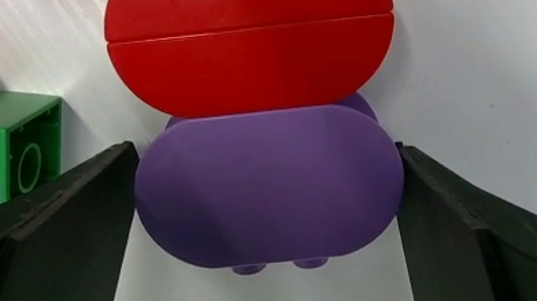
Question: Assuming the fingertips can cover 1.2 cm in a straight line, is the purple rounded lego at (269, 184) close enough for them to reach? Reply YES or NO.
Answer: NO.

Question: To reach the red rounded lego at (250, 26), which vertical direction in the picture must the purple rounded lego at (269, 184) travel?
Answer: up

